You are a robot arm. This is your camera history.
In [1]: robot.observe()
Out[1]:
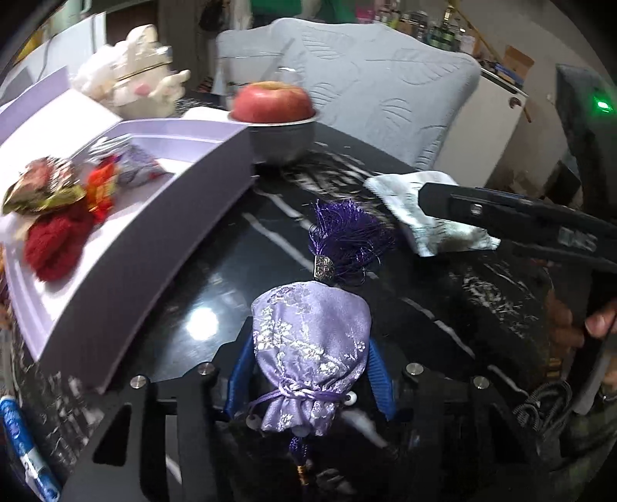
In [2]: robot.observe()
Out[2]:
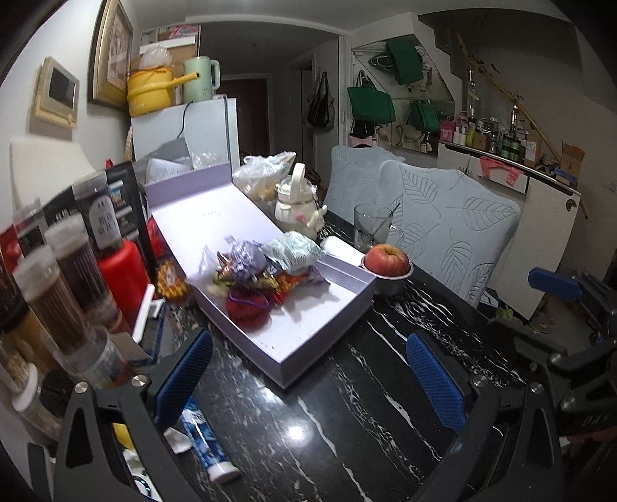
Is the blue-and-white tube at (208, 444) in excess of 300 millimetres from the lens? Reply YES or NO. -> NO
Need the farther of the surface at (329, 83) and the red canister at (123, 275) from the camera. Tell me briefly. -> The surface at (329, 83) is more distant.
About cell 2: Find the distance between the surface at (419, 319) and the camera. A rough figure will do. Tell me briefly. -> The depth is 365 millimetres.
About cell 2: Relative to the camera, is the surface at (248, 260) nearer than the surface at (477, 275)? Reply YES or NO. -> YES
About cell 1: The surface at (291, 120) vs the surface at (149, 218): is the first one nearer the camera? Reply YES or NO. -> NO
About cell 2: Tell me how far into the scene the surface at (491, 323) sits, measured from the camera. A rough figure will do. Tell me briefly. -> Estimated at 96 millimetres.
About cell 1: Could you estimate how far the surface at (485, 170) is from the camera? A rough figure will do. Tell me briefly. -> Close to 1083 millimetres.
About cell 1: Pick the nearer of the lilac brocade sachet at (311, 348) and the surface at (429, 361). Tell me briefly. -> the lilac brocade sachet at (311, 348)
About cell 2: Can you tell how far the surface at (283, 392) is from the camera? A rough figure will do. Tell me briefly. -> That's 265 millimetres.
